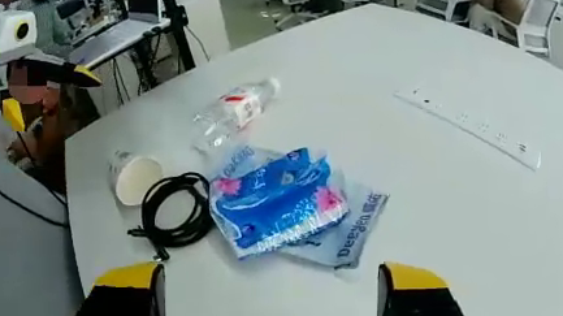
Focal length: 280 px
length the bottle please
149 mm
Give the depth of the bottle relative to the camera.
403 mm
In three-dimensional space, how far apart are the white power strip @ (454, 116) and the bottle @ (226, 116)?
375 mm
